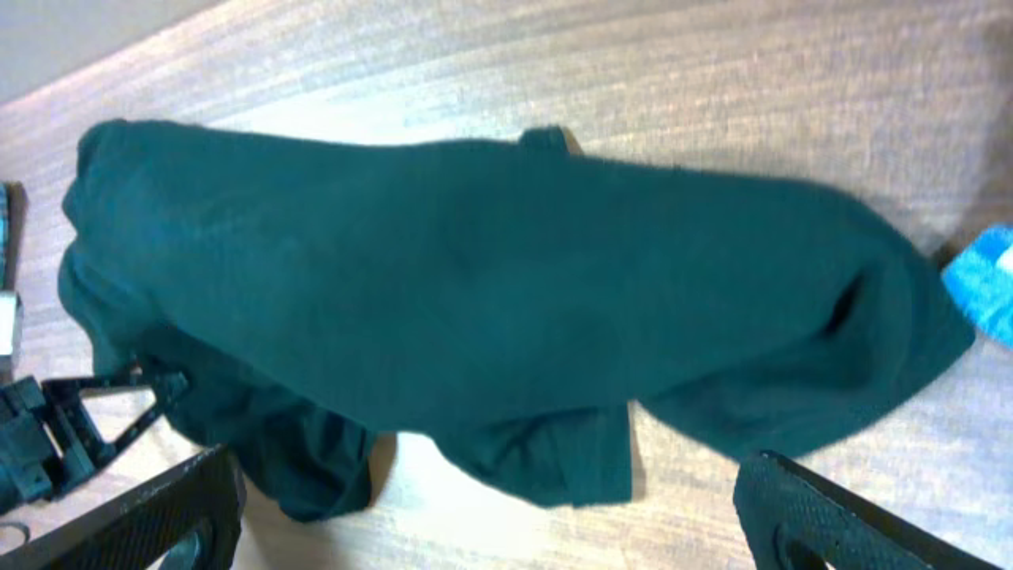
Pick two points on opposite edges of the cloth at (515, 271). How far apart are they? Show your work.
Real span ~ 18.0 cm
Edge pixels: (512, 493), (518, 145)
Span in pixels = sqrt((518 - 512)**2 + (493 - 145)**2) = 348 px
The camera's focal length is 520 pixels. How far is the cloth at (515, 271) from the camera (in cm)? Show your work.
Distance from the camera = focal length * real span / span in pixels = 520 * 18.0 / 348 = 26.9 cm
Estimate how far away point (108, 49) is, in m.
0.466
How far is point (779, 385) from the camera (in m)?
0.211
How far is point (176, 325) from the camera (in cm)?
35.0
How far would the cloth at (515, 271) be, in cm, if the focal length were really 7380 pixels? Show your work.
Distance from the camera = focal length * real span / span in pixels = 7380 * 18.0 / 348 = 381.7 cm
